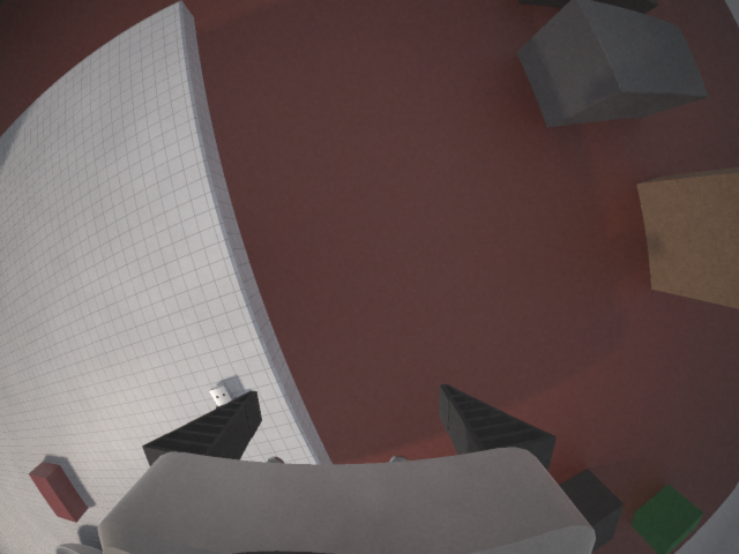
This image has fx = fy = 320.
### What distance separates the block at (x=67, y=481) from pixel (x=307, y=283)?
722 mm

### What distance separates pixel (x=581, y=297) from pixel (x=346, y=241)?
801 mm

### What distance separates pixel (x=40, y=346) from pixel (x=628, y=384)?
1673 mm

### What distance separates pixel (x=626, y=383) from pixel (x=351, y=432)?
1147 mm

